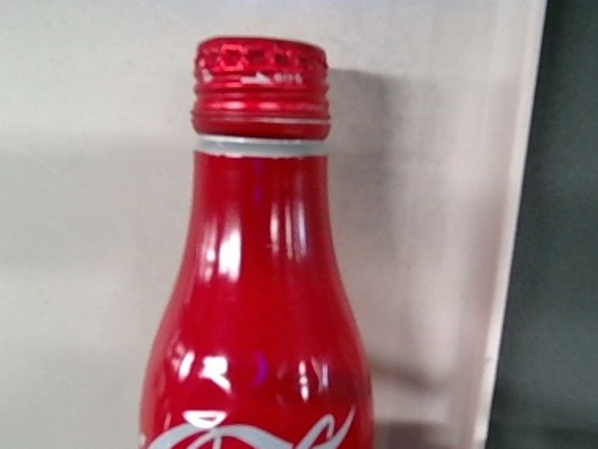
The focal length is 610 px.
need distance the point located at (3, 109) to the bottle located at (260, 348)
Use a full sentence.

A string stretched from the point located at (3, 109) to the bottle located at (260, 348) would measure 114 millimetres.

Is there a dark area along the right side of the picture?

Yes, a dark area runs along the right side.

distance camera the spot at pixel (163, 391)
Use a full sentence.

From the viewpoint of this photo, the spot at pixel (163, 391) is 123 millimetres away.

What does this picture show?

The upper part of a shiny red bottle with a red screw cap, against a pale, plain surface with a dark area to the right.

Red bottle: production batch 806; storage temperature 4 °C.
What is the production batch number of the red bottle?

Batch 806

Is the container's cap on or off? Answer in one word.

On

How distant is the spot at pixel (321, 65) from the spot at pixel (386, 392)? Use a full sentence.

The straight-line distance between the spot at pixel (386, 392) and the spot at pixel (321, 65) is 93 millimetres.

